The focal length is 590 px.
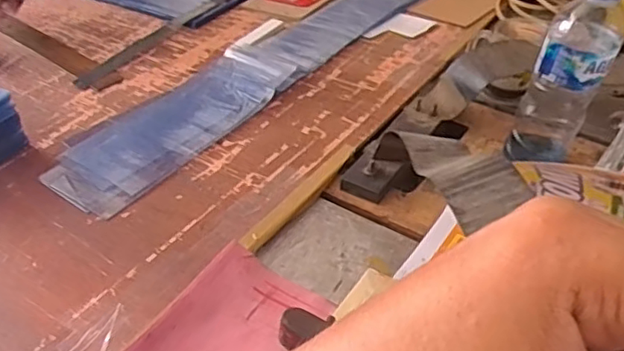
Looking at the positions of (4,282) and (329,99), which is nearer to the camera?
(4,282)

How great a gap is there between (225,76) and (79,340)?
1.522 ft

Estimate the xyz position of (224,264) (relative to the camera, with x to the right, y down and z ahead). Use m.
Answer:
(-0.083, 0.085, 0.558)

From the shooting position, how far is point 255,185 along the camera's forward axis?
67.5 centimetres

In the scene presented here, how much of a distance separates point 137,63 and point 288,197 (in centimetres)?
39.8

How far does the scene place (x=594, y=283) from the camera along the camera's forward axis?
13.2 centimetres

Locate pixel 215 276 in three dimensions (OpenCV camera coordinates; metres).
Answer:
(-0.091, 0.095, 0.548)

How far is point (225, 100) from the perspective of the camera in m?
0.792

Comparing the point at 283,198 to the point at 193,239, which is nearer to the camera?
the point at 193,239

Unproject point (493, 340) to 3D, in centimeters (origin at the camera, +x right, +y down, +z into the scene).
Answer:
(3.9, 3.7, 13.6)

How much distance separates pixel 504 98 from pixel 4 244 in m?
0.662

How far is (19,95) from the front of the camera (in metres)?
0.816

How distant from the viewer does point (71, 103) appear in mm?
804

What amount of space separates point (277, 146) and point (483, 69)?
10.23 inches

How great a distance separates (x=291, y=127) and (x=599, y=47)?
1.109ft

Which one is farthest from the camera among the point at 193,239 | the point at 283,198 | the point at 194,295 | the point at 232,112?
the point at 232,112

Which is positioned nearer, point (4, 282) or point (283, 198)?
point (4, 282)

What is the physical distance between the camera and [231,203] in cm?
64.6

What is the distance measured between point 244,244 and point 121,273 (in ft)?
0.414

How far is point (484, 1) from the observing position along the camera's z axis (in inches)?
42.20

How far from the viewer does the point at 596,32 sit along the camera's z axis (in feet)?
2.170

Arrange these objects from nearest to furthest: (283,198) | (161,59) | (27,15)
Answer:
(283,198) → (161,59) → (27,15)

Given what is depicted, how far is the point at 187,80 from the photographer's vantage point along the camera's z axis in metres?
0.870
